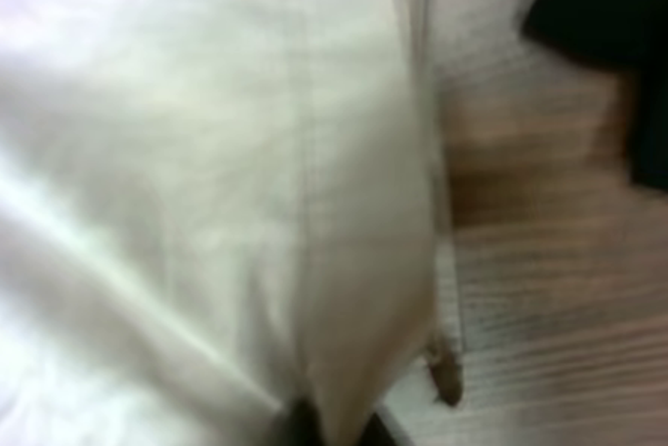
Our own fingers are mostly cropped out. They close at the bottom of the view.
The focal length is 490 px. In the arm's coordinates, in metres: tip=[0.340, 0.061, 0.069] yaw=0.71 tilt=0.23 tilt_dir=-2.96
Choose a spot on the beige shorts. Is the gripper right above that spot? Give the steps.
Beige shorts: pixel (351, 277)
Going straight down, the gripper lands at: (377, 284)
Offset right in the picture: about -0.009 m
Offset up in the picture: about 0.001 m
Picture right, in the arm's axes = (cos(yaw), sin(yaw)) = (cos(0.71), sin(0.71)) = (0.758, 0.652)
Picture up, in the arm's axes = (-sin(yaw), cos(yaw)) = (-0.652, 0.758)
Move = offset right * picture right + offset up * picture up = -0.009 * (0.758, 0.652) + 0.001 * (-0.652, 0.758) = (-0.007, -0.005) m
New position = tip + move = (0.340, 0.061) + (-0.007, -0.005) = (0.333, 0.056) m
Distance to move = sqrt((-0.007)^2 + (-0.005)^2) = 0.009 m
Lined up (within 0.02 m)? 0.009 < 0.02, so yes
